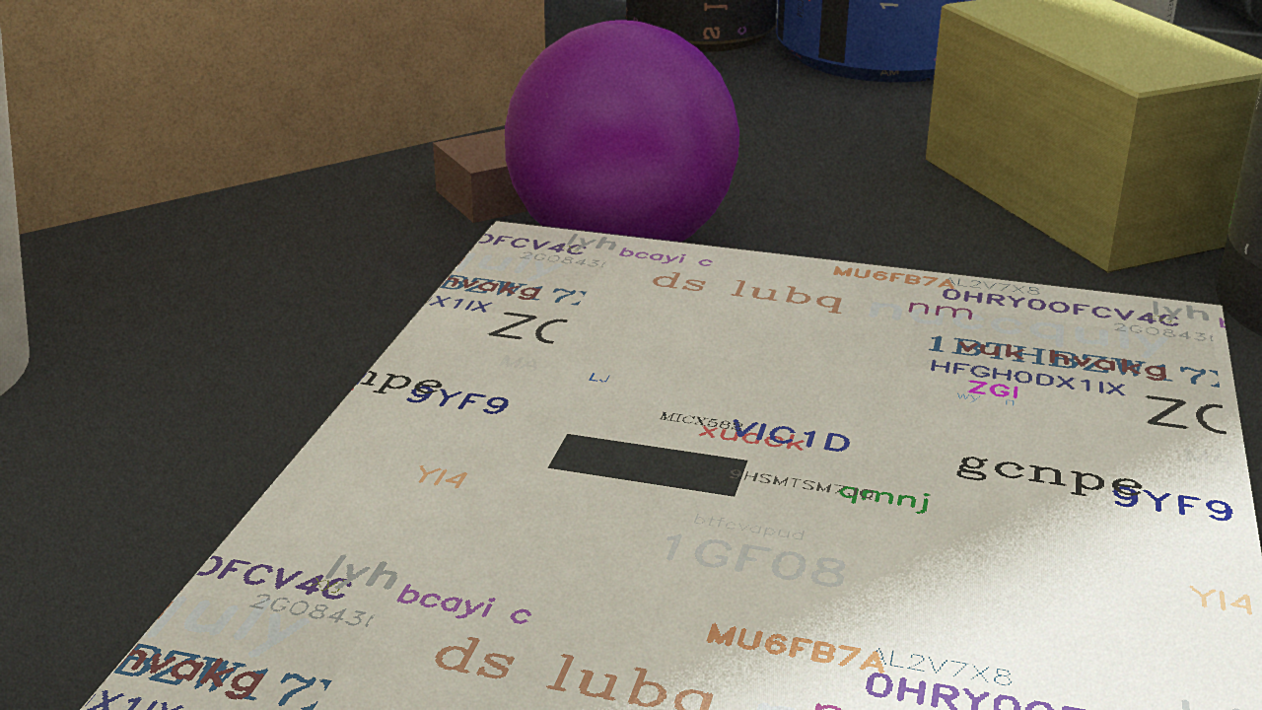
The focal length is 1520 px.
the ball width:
5 cm
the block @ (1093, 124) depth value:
36 cm
